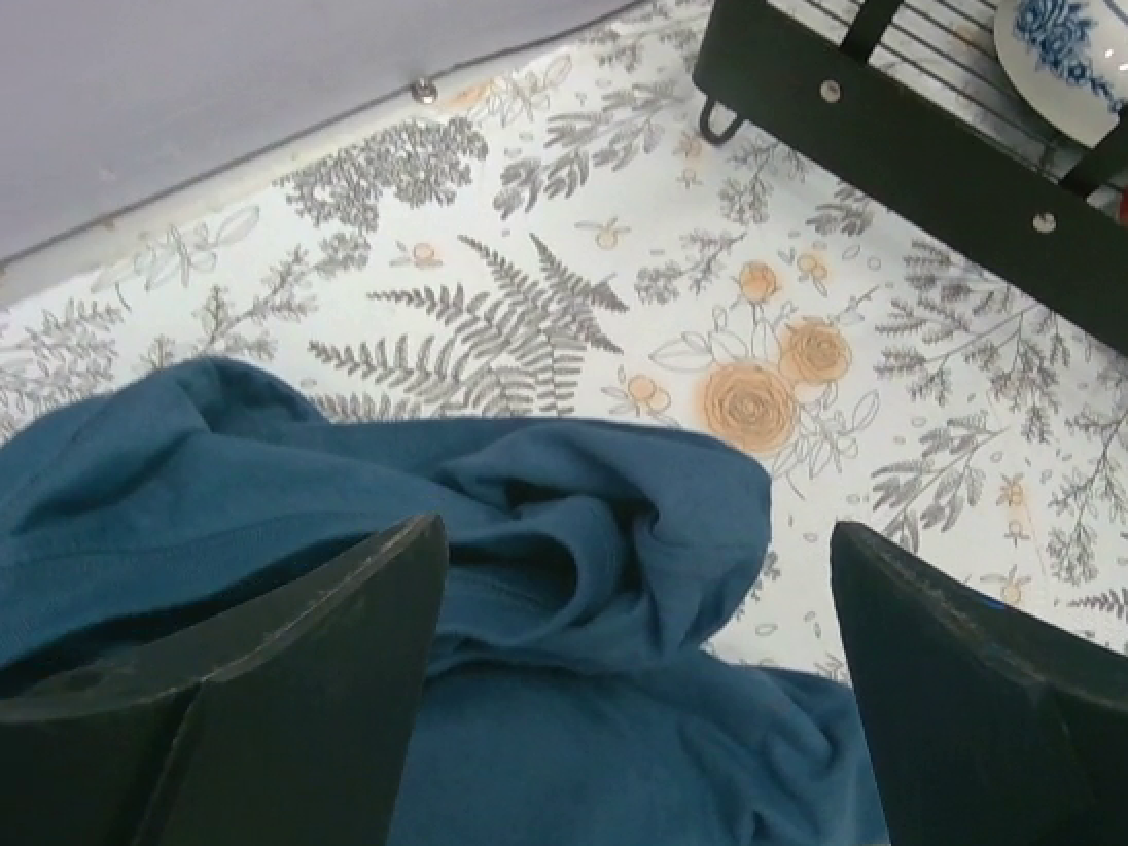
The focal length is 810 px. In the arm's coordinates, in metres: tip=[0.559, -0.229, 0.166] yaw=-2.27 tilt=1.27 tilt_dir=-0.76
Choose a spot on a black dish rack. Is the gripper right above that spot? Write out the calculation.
Black dish rack: at (857, 56)
Spot straight below the gripper: (594, 590)
Offset right in the picture ≈ 0.098 m
Offset up in the picture ≈ 0.213 m
Picture right, in the arm's axes = (cos(yaw), sin(yaw)) = (cos(-2.27), sin(-2.27)) = (-0.644, -0.765)
Picture up, in the arm's axes = (-sin(yaw), cos(yaw)) = (0.765, -0.644)
Move = offset right · picture right + offset up · picture up = 0.098 · (-0.644, -0.765) + 0.213 · (0.765, -0.644) = (0.100, -0.212) m
Goal = tip + move = (0.559, -0.229) + (0.100, -0.212) = (0.659, -0.441) m
Length of the move = √(0.100² + (-0.212)²) = 0.234 m
Lined up (within 0.02 m)? 0.234 ≥ 0.02, so no
